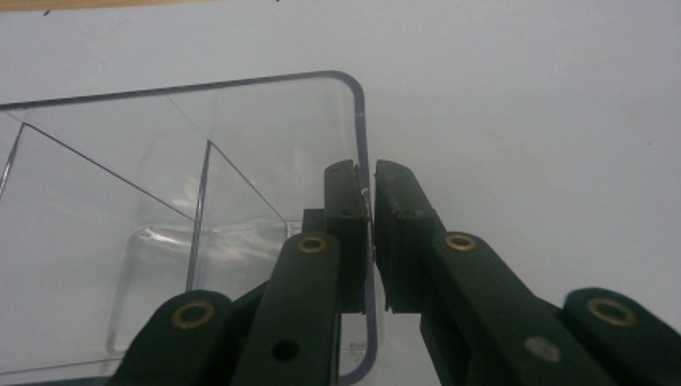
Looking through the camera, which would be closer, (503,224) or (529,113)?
(503,224)

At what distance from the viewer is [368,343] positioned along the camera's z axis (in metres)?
0.139

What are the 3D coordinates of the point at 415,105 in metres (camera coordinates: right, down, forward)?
(0.043, -0.050, 0.200)

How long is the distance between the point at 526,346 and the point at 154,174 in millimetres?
198

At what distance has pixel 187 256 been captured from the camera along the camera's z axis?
0.172 metres

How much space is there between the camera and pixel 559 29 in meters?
0.211

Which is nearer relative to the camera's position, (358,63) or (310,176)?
(310,176)

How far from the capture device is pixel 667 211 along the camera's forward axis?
0.157 metres

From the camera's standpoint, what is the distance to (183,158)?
7.77 inches

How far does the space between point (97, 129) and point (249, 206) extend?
0.395 ft

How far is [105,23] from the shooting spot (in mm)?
273

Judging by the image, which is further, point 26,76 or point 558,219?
point 26,76

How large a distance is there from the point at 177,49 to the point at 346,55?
12.3 cm

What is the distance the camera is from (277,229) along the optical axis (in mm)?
175

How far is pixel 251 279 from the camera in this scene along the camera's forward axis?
0.165 metres

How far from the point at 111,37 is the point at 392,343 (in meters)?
0.291

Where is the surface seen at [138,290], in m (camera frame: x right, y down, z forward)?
(-0.097, 0.047, 0.167)

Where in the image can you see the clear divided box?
(185, 160)
